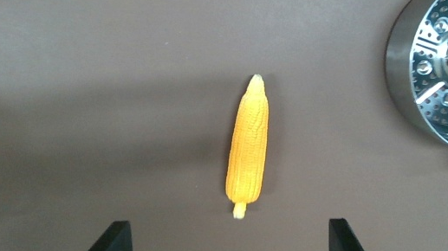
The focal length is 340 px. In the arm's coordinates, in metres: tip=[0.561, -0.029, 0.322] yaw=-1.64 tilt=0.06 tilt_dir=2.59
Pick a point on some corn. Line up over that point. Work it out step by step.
Corn: at (248, 151)
Where the gripper would land: (248, 112)
Offset right in the image: about -0.001 m
Offset up in the image: about -0.053 m
Image right, in the arm's axes = (cos(yaw), sin(yaw)) = (cos(-1.64), sin(-1.64)) = (-0.069, -0.998)
Image up, in the arm's axes = (-sin(yaw), cos(yaw)) = (0.998, -0.069)
Move = offset right * image right + offset up * image up = -0.001 * (-0.069, -0.998) + (-0.053) * (0.998, -0.069) = (-0.053, 0.005) m
Target = tip + move = (0.561, -0.029) + (-0.053, 0.005) = (0.508, -0.024) m
Length of the move = sqrt((-0.053)^2 + 0.005^2) = 0.053 m
Lined up already (within 0.02 m)? 0.053 >= 0.02, so no
